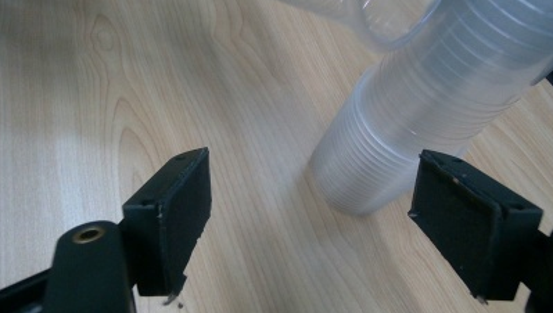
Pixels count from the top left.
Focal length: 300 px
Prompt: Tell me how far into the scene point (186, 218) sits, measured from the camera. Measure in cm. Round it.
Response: Around 8 cm.

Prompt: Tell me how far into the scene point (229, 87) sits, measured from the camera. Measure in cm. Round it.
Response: Around 26 cm.

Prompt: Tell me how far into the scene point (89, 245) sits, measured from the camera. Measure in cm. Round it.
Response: Around 6 cm.

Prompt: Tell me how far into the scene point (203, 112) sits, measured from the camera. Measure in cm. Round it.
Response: Around 25 cm.

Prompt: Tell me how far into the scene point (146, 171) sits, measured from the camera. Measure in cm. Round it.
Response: Around 22 cm.

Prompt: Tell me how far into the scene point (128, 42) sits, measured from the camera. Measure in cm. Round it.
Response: Around 27 cm.

